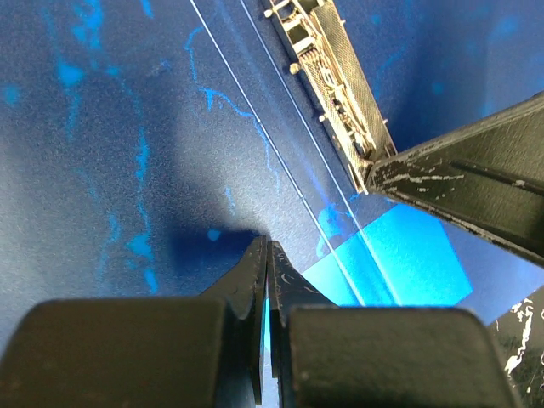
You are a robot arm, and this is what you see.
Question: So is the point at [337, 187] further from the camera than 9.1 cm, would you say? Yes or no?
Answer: yes

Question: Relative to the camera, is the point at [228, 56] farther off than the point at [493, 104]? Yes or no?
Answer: no

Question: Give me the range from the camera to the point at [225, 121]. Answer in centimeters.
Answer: 14.2 cm, roughly.

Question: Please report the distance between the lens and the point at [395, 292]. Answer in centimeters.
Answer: Roughly 18.2 cm.

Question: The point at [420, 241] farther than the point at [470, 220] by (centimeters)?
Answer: by 5.0 cm

